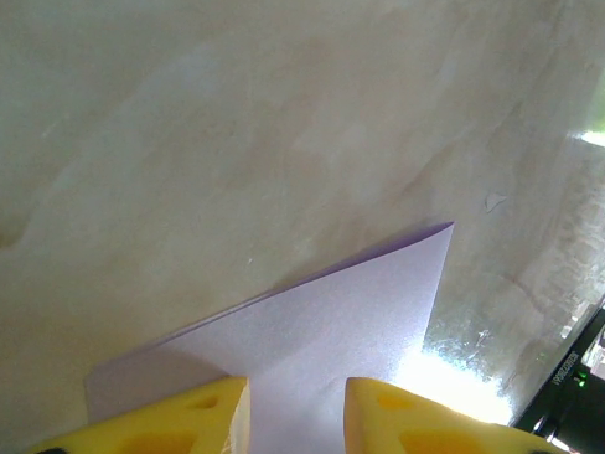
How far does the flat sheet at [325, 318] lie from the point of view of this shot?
10.7 centimeters

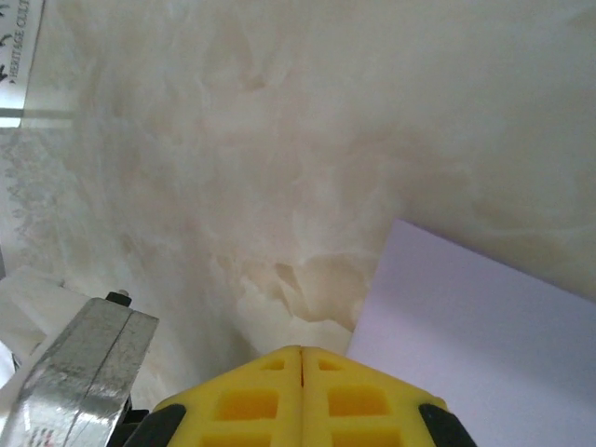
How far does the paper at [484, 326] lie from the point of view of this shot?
9.4 centimeters

